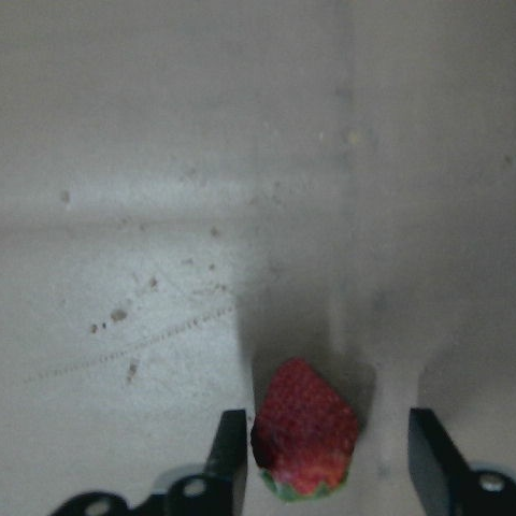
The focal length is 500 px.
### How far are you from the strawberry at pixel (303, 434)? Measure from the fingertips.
2.8 cm

